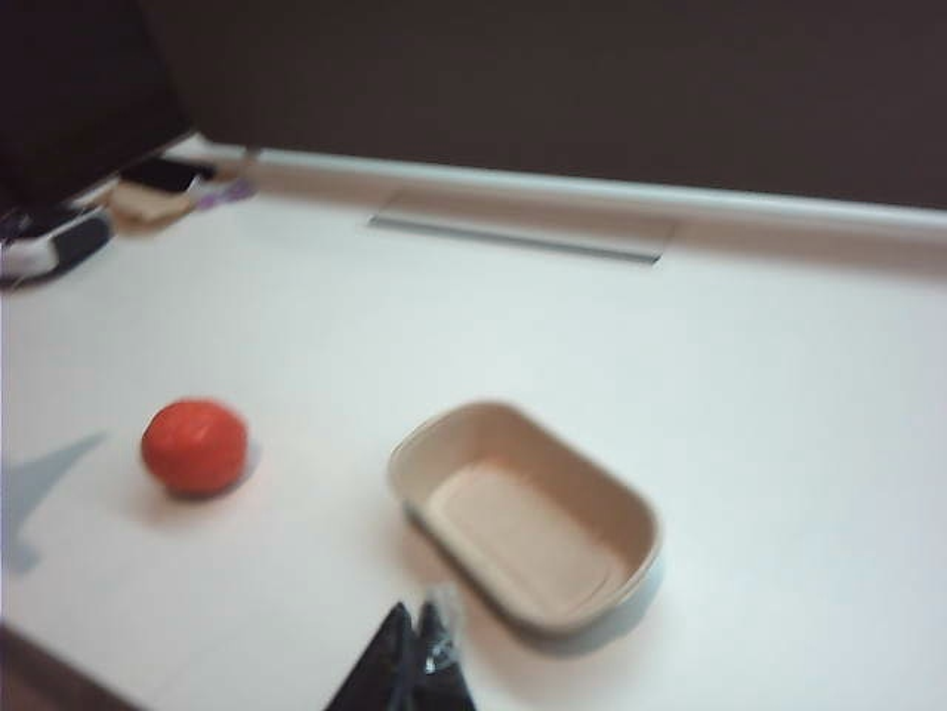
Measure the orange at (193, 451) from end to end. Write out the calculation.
Physical size ~ 7.1 cm
Opposite edges: (193, 400), (193, 493)
Size in the image = 493 - 400 = 93 px
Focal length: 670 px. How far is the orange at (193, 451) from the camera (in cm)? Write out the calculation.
Distance = focal length * physical size / size in the image = 670 * 7.1 / 93 = 51.2 cm
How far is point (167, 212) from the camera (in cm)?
93.3
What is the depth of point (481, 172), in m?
0.90
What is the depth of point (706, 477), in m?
0.49
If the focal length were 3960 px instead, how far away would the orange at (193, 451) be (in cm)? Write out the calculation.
Distance = focal length * physical size / size in the image = 3960 * 7.1 / 93 = 302.3 cm
